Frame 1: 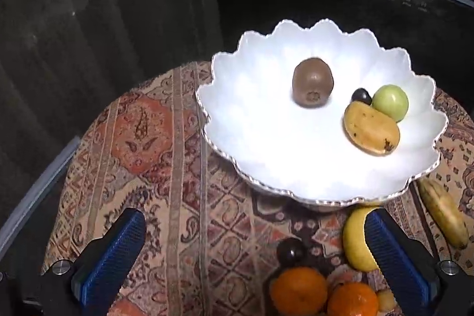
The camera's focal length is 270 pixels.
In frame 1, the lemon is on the right.
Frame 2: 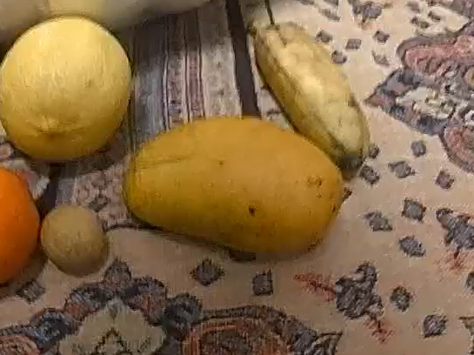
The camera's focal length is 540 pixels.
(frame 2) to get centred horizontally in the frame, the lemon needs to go right.
